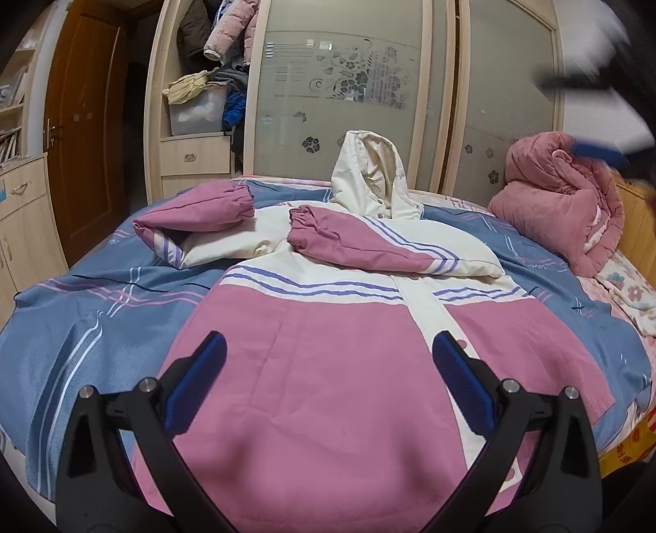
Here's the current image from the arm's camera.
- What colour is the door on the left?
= Brown
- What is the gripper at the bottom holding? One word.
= Nothing
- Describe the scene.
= A hooded garment is laid out on a bed in a bedroom, with black and blue gripper parts in the foreground. Behind the bed is a wardrobe with frosted, flower-decorated doors and an open section holding clothes. A brown door stands open on the left, and a bundled pink item sits on the right side of the bed.
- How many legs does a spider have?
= A spider has eight legs.
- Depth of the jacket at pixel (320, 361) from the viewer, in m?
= 0.214
